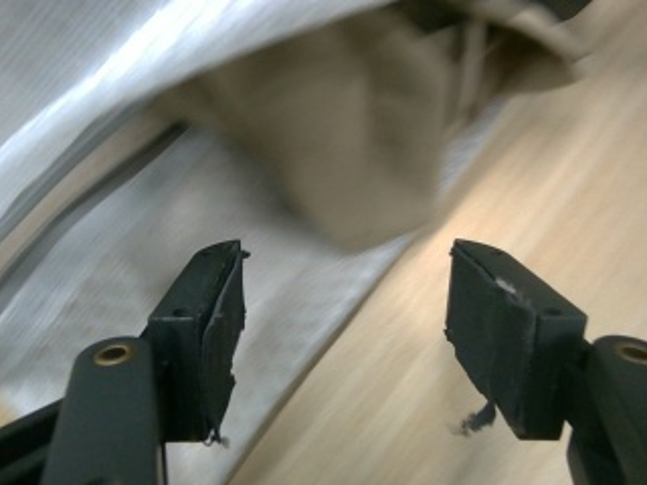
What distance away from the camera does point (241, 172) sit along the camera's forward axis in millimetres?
141

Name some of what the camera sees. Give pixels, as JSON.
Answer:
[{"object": "beige garment", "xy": [360, 130]}]

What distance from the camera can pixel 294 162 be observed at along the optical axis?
0.419 ft

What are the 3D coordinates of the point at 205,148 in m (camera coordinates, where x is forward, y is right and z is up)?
(0.142, -0.038, 0.031)

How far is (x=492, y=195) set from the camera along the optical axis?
14.1cm

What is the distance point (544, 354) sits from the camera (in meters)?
0.068

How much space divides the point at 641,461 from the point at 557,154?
4.76 inches

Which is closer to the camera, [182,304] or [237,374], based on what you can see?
[182,304]

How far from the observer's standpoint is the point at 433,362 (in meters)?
0.118

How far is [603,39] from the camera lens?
172 millimetres

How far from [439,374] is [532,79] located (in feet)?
0.366

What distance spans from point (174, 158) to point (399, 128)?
7.2 centimetres

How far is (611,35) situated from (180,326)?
19.5 centimetres

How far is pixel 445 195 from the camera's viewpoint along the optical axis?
0.461ft

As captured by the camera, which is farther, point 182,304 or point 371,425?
point 371,425

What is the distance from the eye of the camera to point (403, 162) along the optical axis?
0.136 metres

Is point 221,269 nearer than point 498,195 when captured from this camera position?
Yes

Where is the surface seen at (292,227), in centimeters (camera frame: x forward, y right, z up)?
(13.5, -1.0, 0.5)
